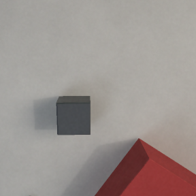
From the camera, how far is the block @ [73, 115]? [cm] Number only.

35.6

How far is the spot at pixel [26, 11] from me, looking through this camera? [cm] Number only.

36.9

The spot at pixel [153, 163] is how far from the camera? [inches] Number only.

13.5

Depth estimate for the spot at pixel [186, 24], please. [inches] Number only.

15.0

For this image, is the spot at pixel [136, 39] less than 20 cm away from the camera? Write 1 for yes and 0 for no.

0

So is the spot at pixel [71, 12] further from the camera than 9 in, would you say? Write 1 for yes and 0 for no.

1

